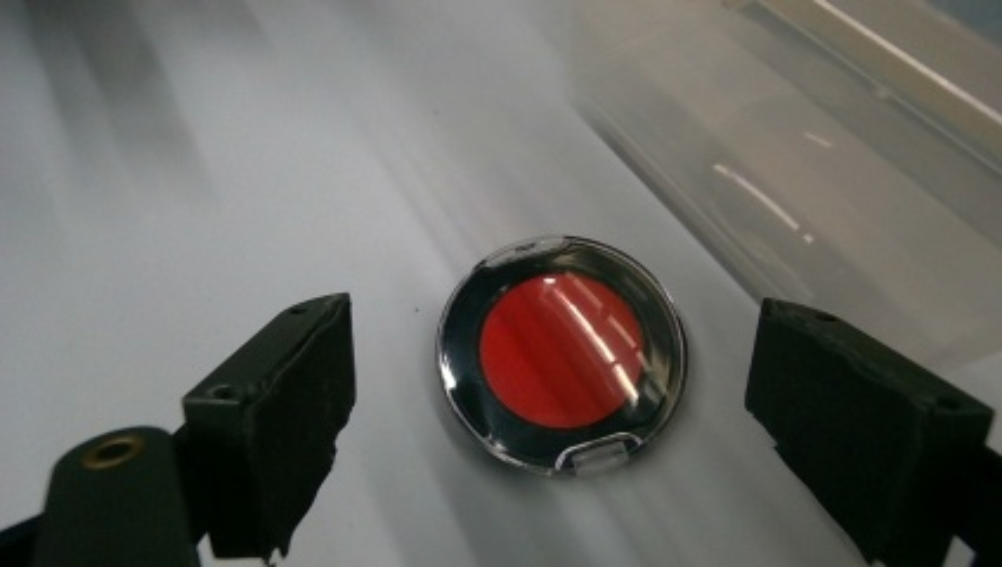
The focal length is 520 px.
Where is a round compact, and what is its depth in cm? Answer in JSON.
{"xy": [561, 336], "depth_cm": 13.0}
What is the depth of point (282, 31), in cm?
20.0
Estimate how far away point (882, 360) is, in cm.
6.8
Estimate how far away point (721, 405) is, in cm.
12.8
